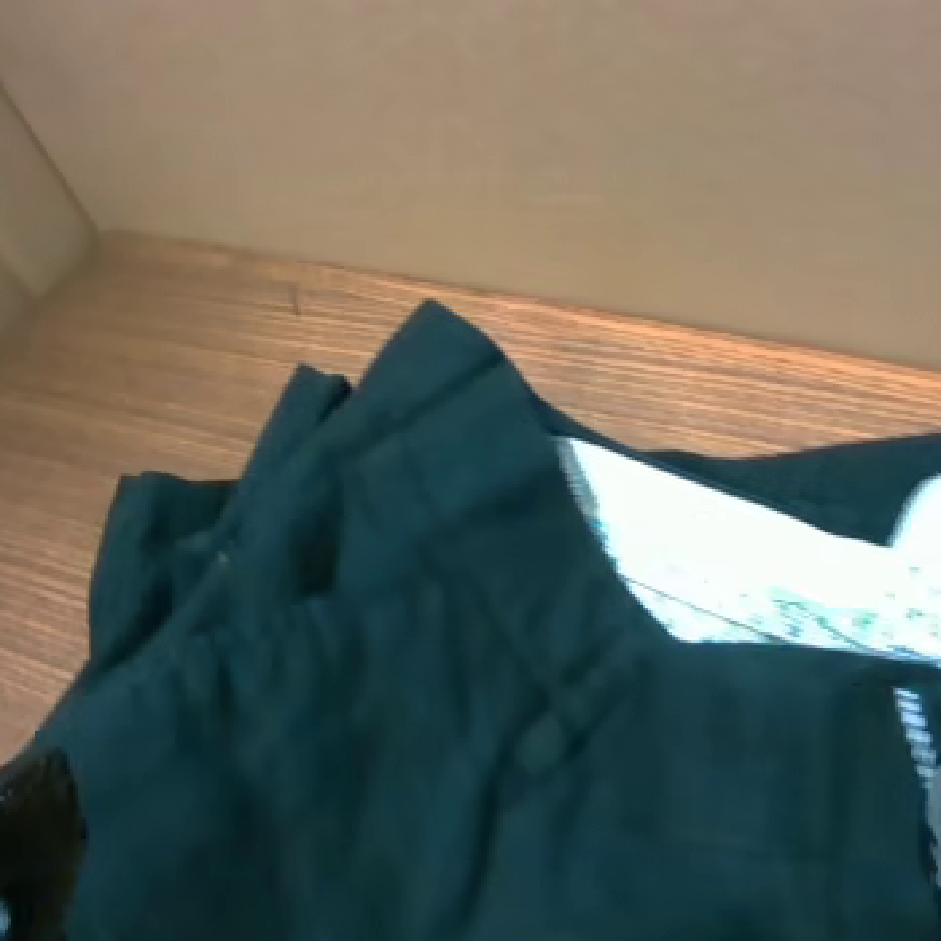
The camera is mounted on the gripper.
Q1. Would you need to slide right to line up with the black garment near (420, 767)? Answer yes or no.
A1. no

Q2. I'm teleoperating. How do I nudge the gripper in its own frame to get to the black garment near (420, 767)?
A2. left 0.021 m, then down 0.085 m, then forward 0.092 m

